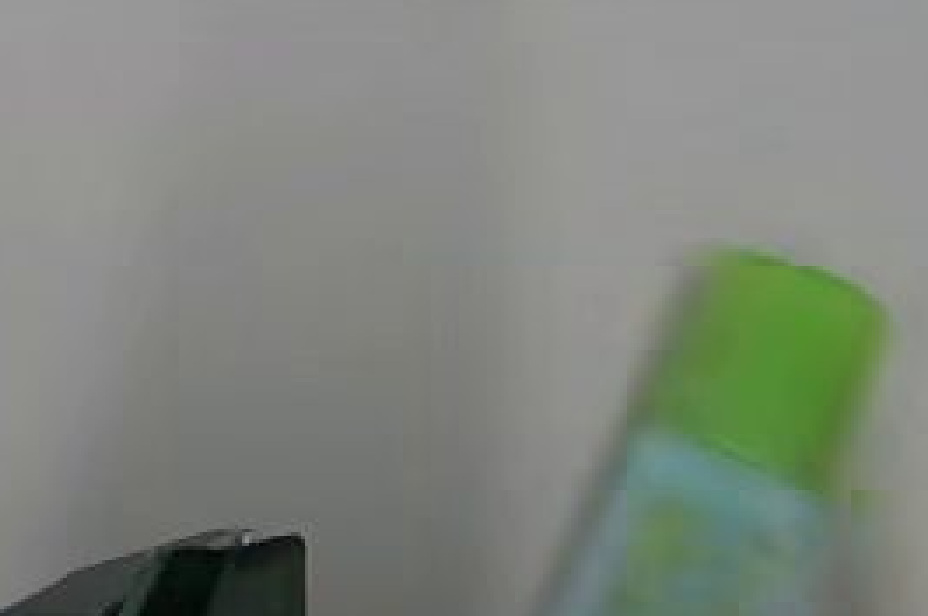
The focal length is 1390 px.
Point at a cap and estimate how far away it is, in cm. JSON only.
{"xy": [772, 355], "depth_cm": 18.2}
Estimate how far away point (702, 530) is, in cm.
16.5
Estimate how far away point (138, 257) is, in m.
0.188
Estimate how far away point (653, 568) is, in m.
0.164
